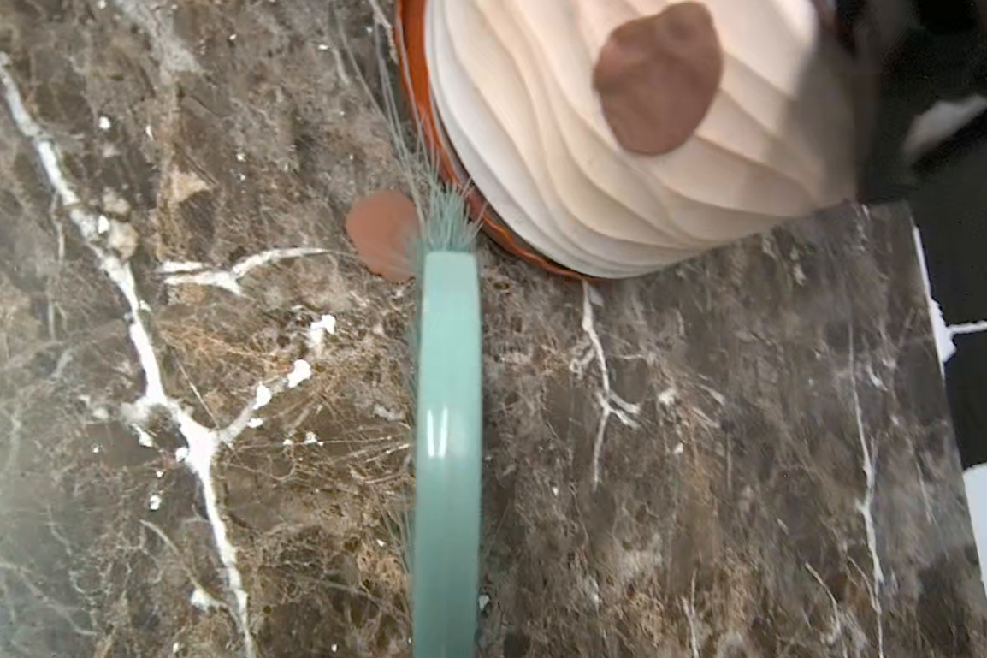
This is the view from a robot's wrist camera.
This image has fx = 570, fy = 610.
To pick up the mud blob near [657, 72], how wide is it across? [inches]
1.6 inches.
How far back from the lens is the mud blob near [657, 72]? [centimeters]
17.8 centimeters.
